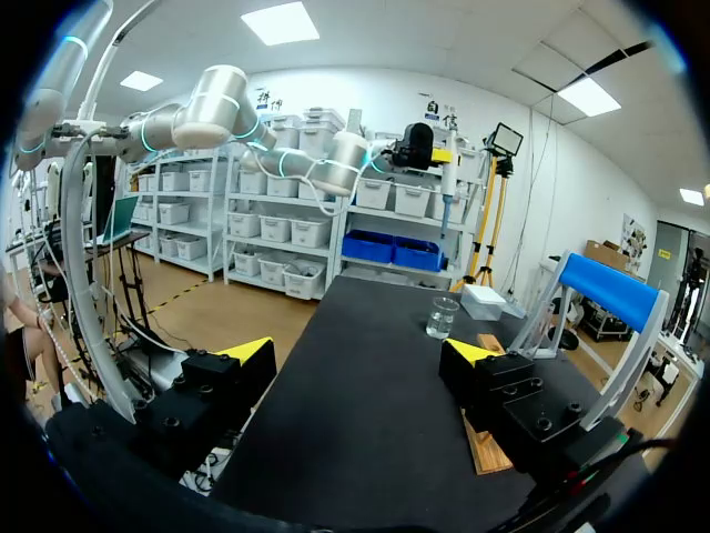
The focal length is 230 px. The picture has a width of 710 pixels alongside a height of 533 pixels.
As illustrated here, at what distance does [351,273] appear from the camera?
2.246m

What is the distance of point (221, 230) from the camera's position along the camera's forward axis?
240.7 centimetres

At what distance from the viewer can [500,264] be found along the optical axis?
92.55 inches

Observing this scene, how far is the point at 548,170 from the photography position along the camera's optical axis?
2019 mm

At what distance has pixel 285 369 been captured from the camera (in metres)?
0.348

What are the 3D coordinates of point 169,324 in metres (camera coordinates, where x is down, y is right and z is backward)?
(0.514, -1.486, -1.324)

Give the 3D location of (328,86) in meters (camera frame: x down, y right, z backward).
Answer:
(-1.960, -0.348, -2.117)

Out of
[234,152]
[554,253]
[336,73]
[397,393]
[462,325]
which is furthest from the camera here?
[554,253]

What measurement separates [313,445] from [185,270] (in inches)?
116.91

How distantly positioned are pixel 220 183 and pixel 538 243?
3.778 m

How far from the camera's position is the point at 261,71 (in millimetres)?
2110

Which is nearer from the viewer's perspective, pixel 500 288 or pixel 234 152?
pixel 234 152

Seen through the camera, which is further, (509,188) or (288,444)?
(509,188)

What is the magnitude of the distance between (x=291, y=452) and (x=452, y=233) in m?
2.433

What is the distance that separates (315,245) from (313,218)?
37.5 cm

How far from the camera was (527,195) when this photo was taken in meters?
2.127

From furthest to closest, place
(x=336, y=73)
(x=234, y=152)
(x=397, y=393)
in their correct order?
(x=336, y=73), (x=234, y=152), (x=397, y=393)

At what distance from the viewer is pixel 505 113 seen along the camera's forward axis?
76.27 inches

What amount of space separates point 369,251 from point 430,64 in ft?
6.867

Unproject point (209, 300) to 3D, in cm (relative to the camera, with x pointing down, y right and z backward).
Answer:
(38.5, -140.0, -183.3)

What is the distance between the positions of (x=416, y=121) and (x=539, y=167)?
159.2 centimetres

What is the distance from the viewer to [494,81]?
5.458ft

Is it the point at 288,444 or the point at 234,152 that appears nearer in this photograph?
the point at 288,444
